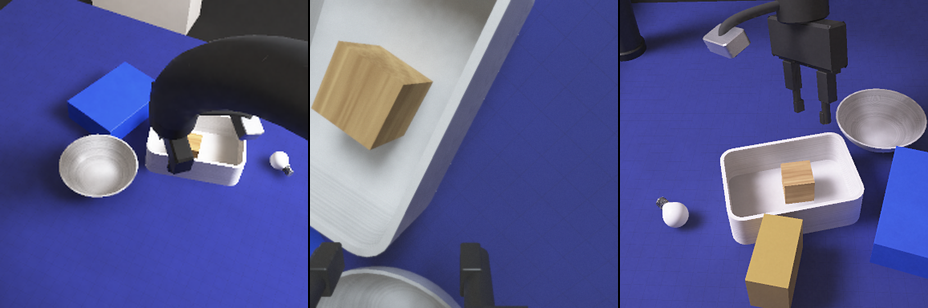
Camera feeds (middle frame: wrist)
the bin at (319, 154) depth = 269 mm
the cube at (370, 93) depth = 191 mm
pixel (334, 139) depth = 261 mm
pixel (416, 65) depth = 228 mm
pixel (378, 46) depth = 226 mm
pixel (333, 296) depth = 271 mm
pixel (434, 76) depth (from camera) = 226 mm
